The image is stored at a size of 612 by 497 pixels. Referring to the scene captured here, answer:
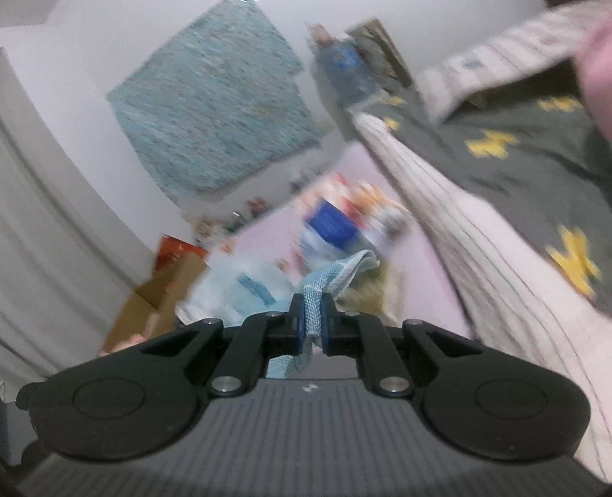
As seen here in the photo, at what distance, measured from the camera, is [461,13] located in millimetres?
1354

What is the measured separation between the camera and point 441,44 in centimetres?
150.3

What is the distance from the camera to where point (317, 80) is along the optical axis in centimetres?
168.9

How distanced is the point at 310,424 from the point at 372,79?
1825 mm

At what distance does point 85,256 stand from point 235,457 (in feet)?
6.479

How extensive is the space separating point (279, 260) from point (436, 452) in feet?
1.846

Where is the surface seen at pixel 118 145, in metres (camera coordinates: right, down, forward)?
(-1.429, -0.662, 1.697)

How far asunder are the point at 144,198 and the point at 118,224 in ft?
1.172

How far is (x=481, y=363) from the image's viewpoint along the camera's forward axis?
58 mm

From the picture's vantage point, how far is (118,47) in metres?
1.395

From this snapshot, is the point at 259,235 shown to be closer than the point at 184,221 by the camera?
Yes

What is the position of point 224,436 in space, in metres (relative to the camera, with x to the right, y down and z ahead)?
(-0.015, 0.035, 0.039)

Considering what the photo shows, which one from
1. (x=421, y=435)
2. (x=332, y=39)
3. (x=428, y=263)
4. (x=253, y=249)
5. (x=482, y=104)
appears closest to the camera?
(x=421, y=435)

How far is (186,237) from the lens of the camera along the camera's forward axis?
202.0 cm

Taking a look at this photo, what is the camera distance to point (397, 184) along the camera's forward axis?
0.496 metres

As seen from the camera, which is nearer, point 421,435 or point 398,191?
point 421,435

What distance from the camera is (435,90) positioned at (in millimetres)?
573
